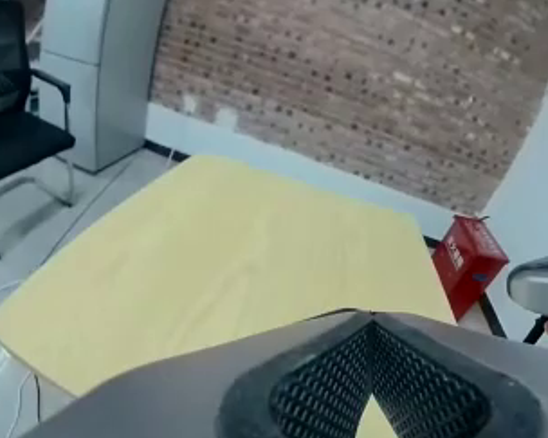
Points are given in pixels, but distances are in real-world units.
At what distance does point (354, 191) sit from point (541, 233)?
1.237 metres

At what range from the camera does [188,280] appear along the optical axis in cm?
38.4

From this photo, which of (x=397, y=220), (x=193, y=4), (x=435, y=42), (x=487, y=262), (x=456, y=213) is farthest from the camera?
(x=456, y=213)

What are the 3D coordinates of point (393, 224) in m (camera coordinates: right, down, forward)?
(0.286, 0.019, 0.618)

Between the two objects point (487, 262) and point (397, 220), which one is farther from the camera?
point (487, 262)

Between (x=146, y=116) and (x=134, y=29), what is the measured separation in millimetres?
666

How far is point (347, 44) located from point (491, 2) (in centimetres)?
93.7

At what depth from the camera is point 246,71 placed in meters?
1.620

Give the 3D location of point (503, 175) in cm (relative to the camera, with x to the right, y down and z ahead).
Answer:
(158.6, -27.0, 143.6)

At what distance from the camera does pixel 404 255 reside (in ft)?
1.702

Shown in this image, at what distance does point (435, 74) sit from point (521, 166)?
874 mm

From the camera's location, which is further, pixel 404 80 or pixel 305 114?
pixel 305 114

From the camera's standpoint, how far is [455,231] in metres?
1.216

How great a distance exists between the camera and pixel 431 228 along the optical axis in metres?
1.822

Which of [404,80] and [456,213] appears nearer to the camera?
[404,80]

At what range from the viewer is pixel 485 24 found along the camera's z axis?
1.004 meters

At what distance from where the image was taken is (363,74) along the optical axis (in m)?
1.418

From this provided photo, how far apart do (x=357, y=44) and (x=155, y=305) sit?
5.275 feet

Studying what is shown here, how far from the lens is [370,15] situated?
122.3 centimetres

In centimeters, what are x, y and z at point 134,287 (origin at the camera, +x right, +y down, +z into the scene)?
(-17.9, 8.8, 35.5)

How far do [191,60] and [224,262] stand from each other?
1.737m

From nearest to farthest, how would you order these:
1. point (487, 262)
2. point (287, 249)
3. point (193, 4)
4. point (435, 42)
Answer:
point (287, 249), point (487, 262), point (435, 42), point (193, 4)

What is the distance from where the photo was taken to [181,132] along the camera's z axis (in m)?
1.987
